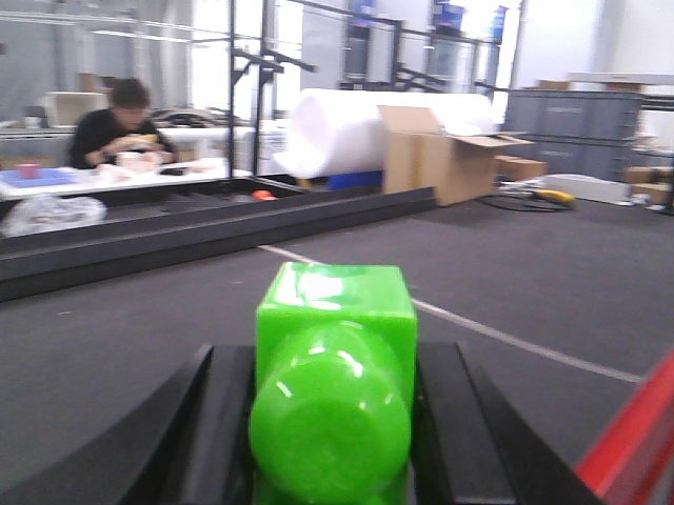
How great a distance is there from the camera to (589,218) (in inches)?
69.31

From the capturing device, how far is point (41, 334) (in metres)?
0.839

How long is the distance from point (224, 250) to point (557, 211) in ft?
3.985

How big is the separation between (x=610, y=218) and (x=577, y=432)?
1.324 meters

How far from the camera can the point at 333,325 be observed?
0.102 meters

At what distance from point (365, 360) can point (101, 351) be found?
786mm

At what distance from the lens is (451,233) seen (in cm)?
151.4

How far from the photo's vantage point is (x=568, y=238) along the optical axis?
4.931 feet

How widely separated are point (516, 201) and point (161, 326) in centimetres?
151.0

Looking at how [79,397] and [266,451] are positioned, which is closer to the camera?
[266,451]

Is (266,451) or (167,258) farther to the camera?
(167,258)

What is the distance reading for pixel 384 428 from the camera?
9.1 cm

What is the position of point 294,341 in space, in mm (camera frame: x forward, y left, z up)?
(101, 6, -22)

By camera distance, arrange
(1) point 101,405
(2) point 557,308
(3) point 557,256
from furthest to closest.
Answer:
(3) point 557,256, (2) point 557,308, (1) point 101,405

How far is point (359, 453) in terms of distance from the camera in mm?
90

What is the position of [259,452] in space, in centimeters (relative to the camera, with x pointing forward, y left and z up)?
(9.3, 1.1, -4.0)

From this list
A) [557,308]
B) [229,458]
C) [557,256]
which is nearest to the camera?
[229,458]

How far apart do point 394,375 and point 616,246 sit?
61.15 inches

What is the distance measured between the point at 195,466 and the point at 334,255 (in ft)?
3.965

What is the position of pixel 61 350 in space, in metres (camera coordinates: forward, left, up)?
(0.785, 0.392, -0.184)

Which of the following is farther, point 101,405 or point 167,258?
point 167,258

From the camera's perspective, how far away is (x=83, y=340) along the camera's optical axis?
817 mm

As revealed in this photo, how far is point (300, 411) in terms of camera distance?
0.090 meters
